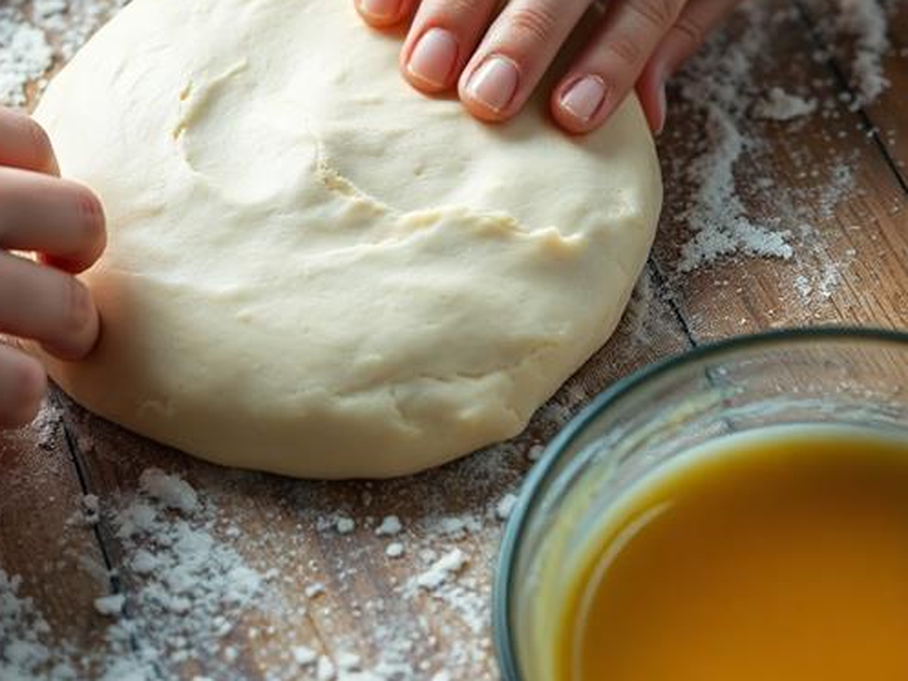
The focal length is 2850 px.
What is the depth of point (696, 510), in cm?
82.8
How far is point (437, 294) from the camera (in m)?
0.870
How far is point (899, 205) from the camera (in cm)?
94.8
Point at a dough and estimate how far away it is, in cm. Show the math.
Pixel: (329, 225)
Edges: (55, 83), (583, 358)
Span in the image = sqrt((583 - 55)**2 + (358 - 83)**2) = 595 px
Real span ~ 18.5 cm
Distance from the camera = focal length * real span / span in the image = 2850 * 18.5 / 595 = 88.6 cm
